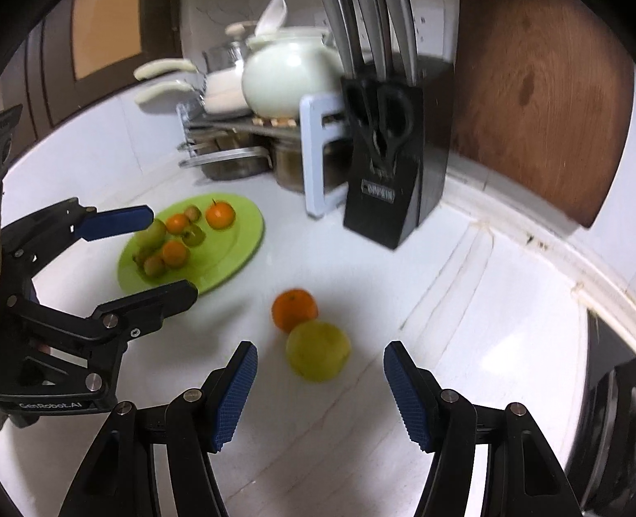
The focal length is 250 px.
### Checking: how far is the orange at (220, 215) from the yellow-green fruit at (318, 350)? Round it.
Approximately 0.23 m.

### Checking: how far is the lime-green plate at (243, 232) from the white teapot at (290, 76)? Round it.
Approximately 0.21 m.

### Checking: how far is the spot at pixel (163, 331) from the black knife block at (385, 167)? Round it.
Approximately 0.29 m.

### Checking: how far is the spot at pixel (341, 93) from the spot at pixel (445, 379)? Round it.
Approximately 0.32 m.

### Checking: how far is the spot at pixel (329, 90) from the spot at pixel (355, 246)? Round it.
Approximately 0.20 m.

